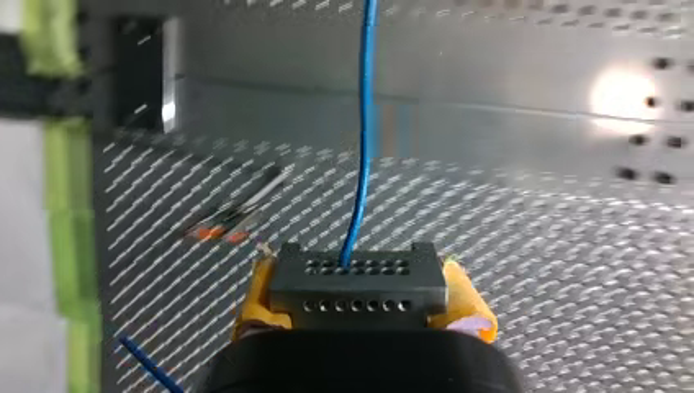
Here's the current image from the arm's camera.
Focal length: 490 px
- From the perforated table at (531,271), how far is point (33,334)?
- Around 54.4 cm
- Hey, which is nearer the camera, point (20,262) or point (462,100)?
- Point (462,100)
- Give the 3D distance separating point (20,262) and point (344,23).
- Around 42.8 cm
